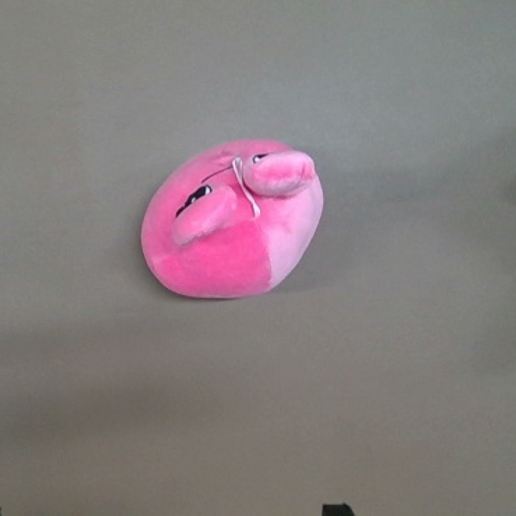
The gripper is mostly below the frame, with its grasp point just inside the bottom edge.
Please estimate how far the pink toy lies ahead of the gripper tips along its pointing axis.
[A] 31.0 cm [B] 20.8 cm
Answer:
A
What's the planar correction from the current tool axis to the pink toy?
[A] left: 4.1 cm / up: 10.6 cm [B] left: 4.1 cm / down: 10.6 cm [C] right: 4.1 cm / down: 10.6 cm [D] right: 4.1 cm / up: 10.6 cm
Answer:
D
